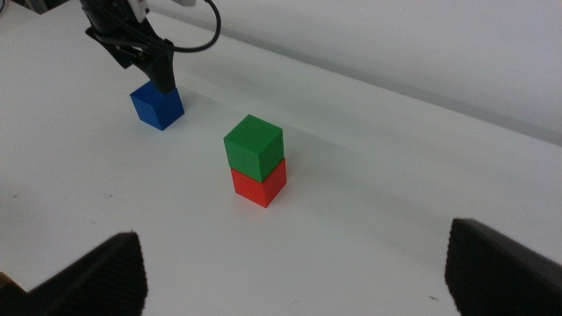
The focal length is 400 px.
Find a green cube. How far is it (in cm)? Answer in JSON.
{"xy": [253, 146], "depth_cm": 44.2}
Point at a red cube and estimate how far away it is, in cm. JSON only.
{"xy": [259, 185], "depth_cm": 47.8}
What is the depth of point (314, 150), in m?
0.576
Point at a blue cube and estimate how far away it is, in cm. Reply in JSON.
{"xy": [156, 105], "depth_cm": 58.5}
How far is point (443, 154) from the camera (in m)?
0.568
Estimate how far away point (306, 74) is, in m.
0.702
